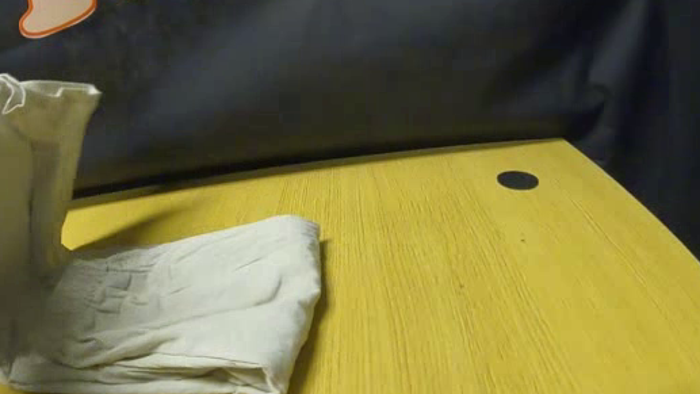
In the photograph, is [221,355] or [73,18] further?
[73,18]

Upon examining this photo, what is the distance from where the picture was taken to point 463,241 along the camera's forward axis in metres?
0.434

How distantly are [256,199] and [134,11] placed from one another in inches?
13.96

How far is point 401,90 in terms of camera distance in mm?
591

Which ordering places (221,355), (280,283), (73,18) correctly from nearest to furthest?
(221,355)
(280,283)
(73,18)

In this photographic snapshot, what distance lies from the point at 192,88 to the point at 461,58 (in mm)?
379

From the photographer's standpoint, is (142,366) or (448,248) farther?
(448,248)

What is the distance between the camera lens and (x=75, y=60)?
0.516 meters

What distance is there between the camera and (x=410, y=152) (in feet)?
2.174

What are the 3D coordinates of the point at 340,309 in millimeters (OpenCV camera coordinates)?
(-7, 110, 365)

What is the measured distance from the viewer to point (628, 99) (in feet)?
1.964

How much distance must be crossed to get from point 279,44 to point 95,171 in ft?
1.248

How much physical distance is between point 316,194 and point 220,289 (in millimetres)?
240

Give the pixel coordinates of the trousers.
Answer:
(171, 314)

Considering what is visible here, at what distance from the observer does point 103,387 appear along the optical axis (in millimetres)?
280

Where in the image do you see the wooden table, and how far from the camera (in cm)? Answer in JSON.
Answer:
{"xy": [562, 314], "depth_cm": 31.8}

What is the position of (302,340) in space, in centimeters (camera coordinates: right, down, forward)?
(-3.3, 12.0, 30.4)

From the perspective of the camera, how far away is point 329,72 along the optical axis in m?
0.575

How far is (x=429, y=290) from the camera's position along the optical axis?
37.3 cm
